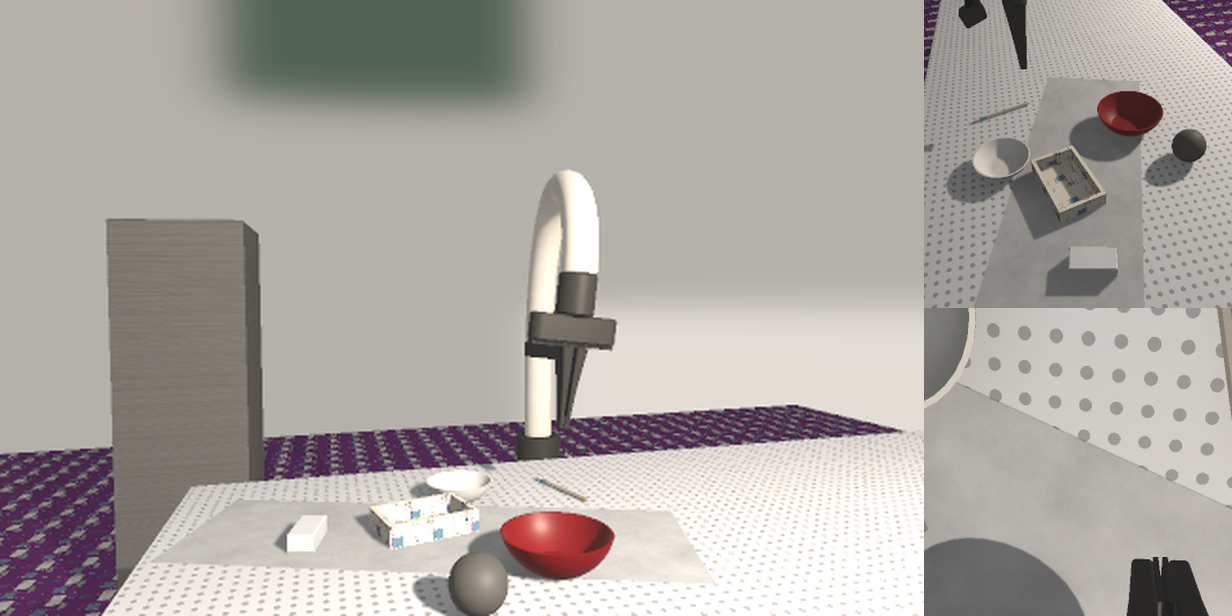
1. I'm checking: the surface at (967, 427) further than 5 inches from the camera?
yes
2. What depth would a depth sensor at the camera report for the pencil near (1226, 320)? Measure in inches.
7.4
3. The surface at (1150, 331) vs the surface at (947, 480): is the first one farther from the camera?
no
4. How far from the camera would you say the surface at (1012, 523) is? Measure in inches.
10.1
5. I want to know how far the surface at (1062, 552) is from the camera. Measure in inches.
10.0
